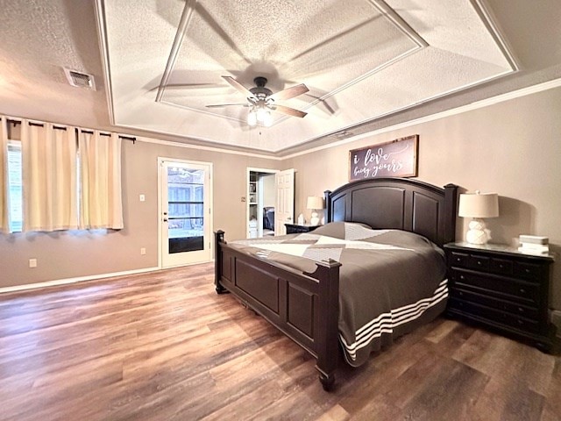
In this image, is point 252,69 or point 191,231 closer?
point 252,69

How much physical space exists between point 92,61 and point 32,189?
97.7 inches

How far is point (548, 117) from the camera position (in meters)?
2.38

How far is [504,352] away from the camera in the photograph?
2.04m

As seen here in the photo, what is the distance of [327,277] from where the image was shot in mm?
1622

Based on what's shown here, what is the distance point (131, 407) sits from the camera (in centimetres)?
148

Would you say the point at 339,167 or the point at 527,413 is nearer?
the point at 527,413

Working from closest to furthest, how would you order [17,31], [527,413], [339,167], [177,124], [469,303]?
[527,413], [17,31], [469,303], [177,124], [339,167]

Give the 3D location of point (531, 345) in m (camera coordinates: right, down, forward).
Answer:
(2.26, 1.21, 2.12)

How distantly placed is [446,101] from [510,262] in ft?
6.28

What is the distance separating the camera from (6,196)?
10.6 ft

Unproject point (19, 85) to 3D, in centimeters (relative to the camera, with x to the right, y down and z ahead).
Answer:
(-273, -131, 247)

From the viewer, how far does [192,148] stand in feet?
15.7

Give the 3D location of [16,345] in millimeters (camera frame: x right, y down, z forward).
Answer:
(-2353, 1198, 2104)

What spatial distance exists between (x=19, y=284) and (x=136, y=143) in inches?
106

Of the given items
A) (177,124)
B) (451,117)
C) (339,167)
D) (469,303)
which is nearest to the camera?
(469,303)

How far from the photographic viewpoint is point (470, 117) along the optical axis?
2.92m

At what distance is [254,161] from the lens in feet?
18.6

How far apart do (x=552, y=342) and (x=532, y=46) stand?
245 centimetres

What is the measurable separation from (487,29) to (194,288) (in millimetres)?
4071

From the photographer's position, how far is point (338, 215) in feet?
14.5

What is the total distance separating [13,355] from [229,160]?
4.18 m

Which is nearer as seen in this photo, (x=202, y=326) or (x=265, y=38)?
(x=265, y=38)
